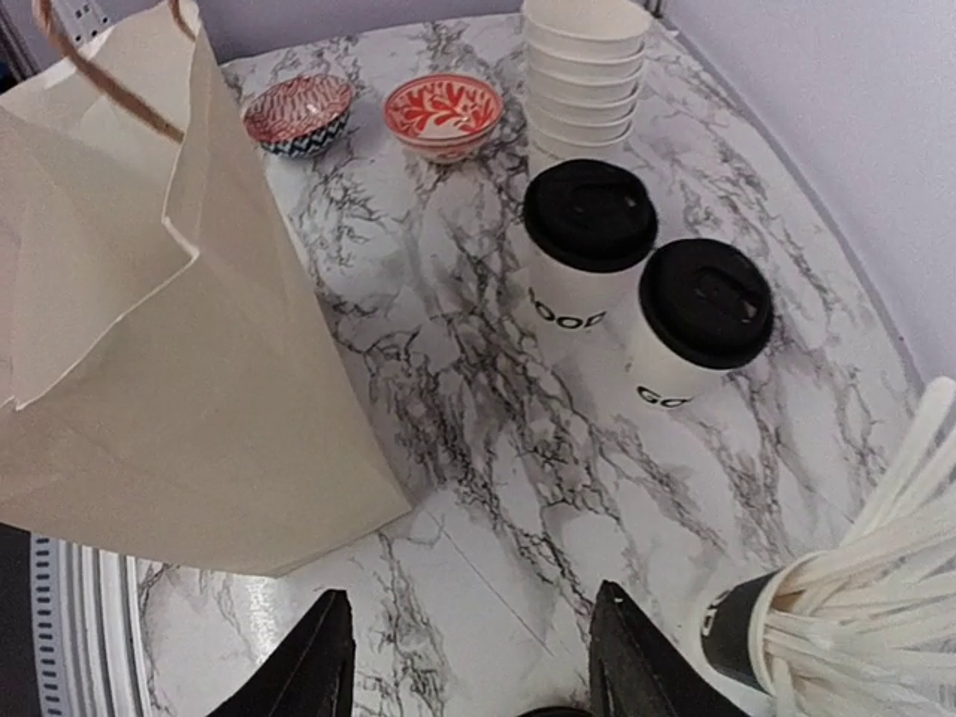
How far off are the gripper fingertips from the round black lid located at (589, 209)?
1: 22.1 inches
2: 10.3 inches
2: 10.3 inches
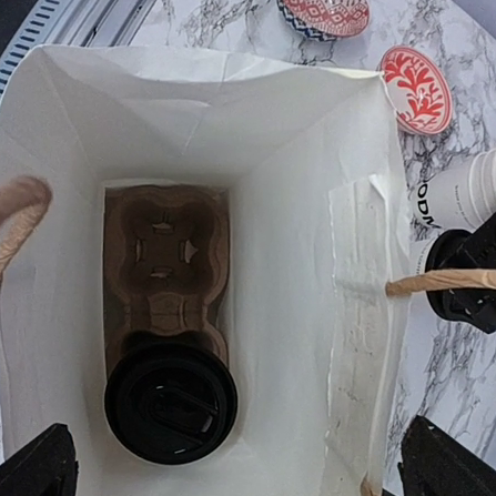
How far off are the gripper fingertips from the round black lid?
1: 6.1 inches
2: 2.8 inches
1: 6.1 inches
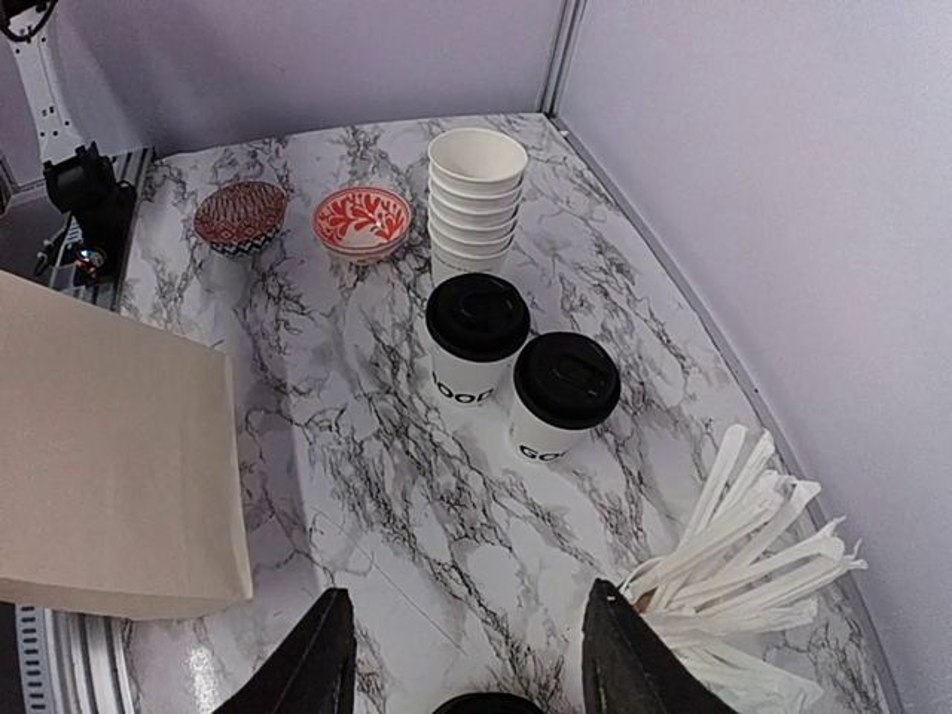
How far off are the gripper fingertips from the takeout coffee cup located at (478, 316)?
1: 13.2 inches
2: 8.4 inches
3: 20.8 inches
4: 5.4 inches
1: 13.2 inches
